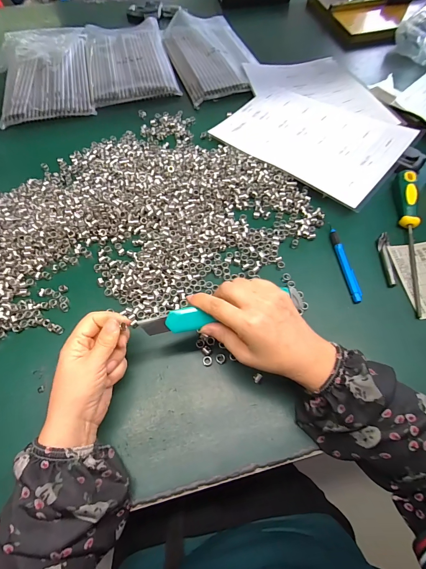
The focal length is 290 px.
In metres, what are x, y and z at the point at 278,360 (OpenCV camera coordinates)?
(0.060, 0.070, 0.272)

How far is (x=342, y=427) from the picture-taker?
275mm

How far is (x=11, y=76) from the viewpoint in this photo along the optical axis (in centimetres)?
62.8

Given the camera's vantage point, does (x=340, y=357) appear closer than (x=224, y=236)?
Yes

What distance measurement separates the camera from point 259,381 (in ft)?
1.126

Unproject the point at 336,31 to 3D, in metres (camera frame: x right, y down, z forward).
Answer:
(0.337, -0.693, 0.810)

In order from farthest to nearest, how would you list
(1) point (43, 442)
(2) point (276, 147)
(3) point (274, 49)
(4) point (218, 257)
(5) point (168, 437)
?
(3) point (274, 49)
(2) point (276, 147)
(4) point (218, 257)
(5) point (168, 437)
(1) point (43, 442)

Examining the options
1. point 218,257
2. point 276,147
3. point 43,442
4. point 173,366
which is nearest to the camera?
point 43,442

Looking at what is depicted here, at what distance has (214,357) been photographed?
1.155ft

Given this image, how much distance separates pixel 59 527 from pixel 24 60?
863 mm

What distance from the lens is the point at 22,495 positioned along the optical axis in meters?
0.238

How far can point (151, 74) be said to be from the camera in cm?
63.9

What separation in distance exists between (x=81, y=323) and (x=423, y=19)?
3.526 ft

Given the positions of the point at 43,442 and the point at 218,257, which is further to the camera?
the point at 218,257

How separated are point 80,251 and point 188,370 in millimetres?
237

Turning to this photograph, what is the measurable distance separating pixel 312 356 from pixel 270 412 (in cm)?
9.4

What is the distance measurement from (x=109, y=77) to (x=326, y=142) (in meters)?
0.486

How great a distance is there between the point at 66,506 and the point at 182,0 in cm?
130.7

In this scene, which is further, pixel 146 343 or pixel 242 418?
pixel 146 343

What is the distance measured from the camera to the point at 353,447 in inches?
11.43

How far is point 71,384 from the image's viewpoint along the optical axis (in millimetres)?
265

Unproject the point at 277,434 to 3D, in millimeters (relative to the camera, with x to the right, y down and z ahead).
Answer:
(69, 161, 319)

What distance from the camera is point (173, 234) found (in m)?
0.426
